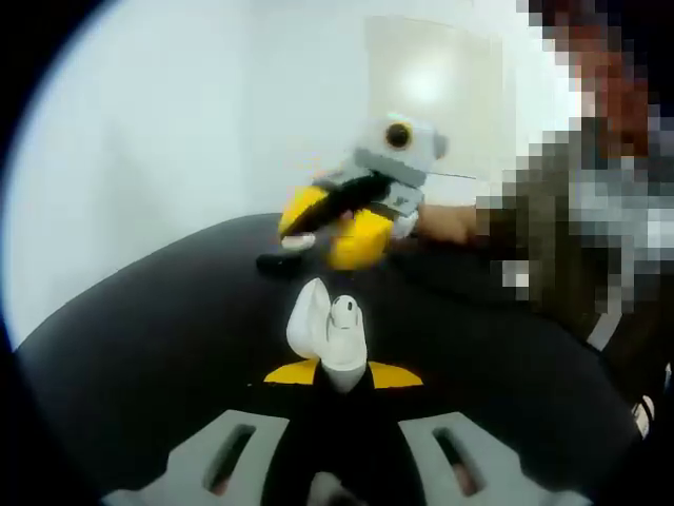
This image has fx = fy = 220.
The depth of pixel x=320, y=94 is 63.6 cm.
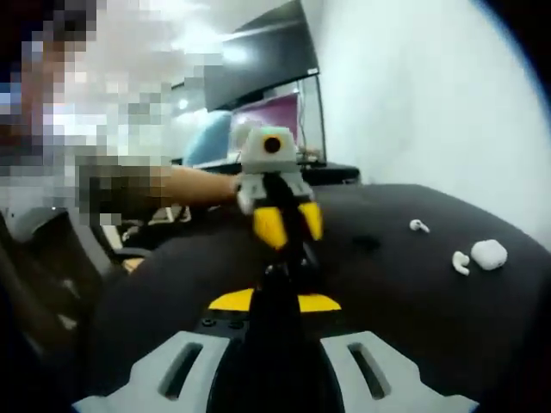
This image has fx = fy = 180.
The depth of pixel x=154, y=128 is 224.7 cm.
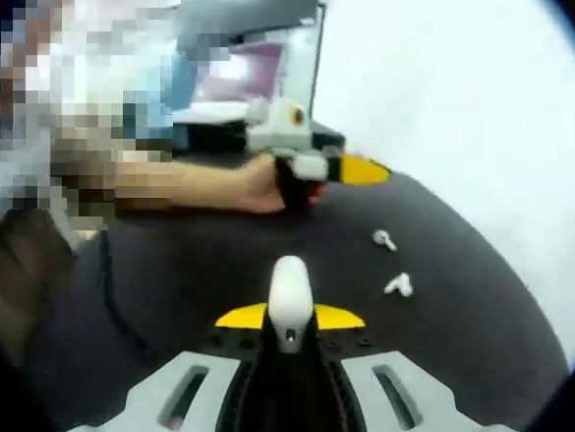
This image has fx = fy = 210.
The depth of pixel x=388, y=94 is 68.3 cm.
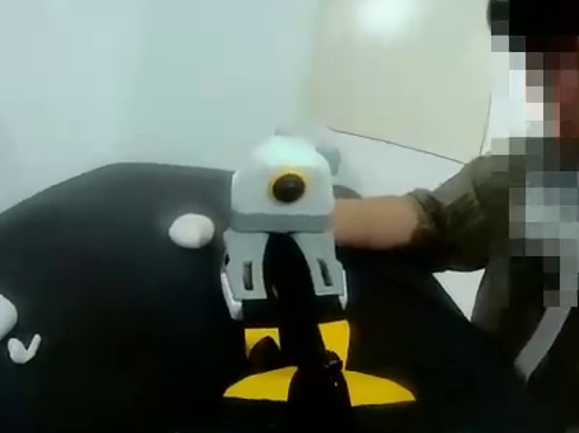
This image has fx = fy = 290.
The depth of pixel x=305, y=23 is 66.0 cm.
